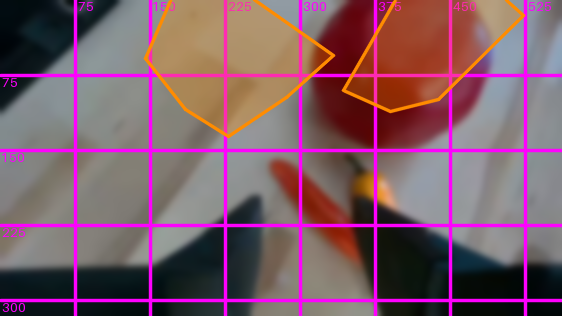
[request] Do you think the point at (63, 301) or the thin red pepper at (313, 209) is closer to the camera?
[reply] point at (63, 301)
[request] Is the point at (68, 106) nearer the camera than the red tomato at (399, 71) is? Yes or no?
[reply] No
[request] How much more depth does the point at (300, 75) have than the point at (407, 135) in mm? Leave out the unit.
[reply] 44
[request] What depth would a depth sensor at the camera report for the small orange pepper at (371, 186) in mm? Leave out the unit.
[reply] 122
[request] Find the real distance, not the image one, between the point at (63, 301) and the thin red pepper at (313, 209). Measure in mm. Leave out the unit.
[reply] 95
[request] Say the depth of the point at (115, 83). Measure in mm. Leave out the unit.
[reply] 139
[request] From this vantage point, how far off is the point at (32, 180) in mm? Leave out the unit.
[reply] 123
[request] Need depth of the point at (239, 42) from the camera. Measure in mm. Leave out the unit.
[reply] 151
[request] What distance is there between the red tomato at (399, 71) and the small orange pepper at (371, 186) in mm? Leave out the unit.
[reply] 50
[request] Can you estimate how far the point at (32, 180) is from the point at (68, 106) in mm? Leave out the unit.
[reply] 37
